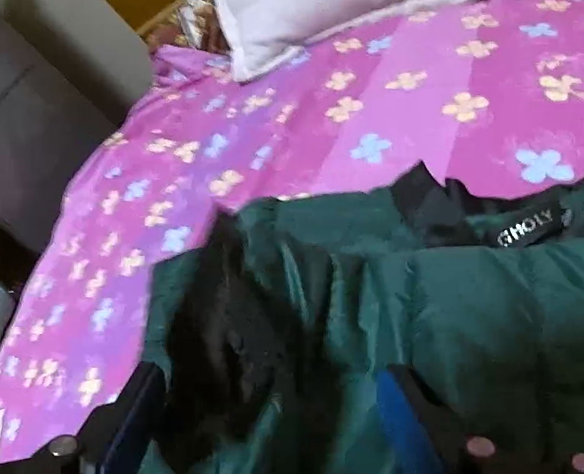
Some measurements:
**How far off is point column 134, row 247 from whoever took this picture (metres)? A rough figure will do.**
Approximately 0.43 m

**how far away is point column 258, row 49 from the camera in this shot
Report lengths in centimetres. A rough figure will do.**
Approximately 54 cm

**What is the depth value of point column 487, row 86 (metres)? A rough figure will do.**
Approximately 0.29 m

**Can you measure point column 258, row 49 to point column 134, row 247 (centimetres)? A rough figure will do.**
Approximately 35 cm

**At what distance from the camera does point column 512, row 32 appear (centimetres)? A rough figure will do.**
Approximately 32 cm

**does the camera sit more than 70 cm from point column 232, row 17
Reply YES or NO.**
NO

